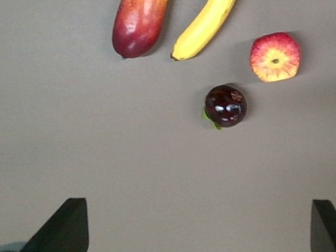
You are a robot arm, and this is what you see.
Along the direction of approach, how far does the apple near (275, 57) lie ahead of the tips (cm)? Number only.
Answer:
33.8
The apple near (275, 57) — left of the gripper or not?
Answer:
no
